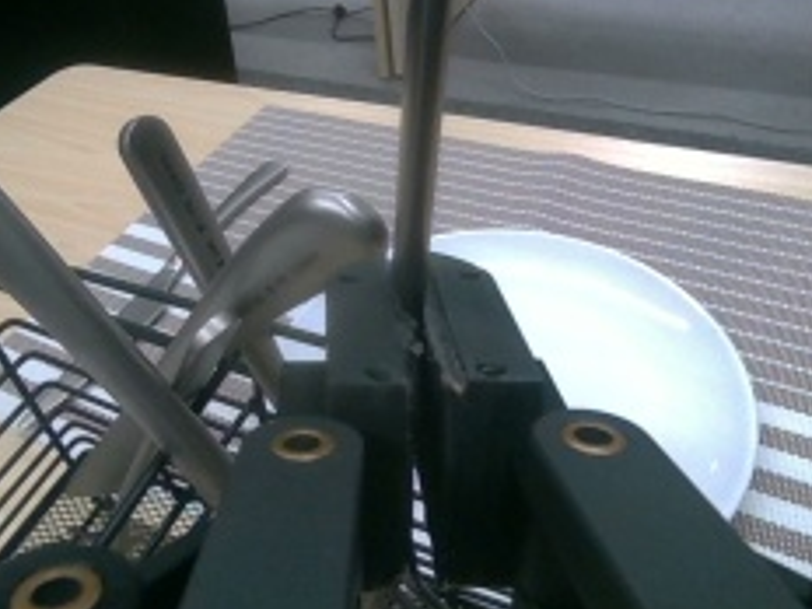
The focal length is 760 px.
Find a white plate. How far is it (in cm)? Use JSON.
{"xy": [635, 348], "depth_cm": 34.2}
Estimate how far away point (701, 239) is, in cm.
40.0
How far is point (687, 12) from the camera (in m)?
1.98
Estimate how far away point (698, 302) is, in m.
0.37
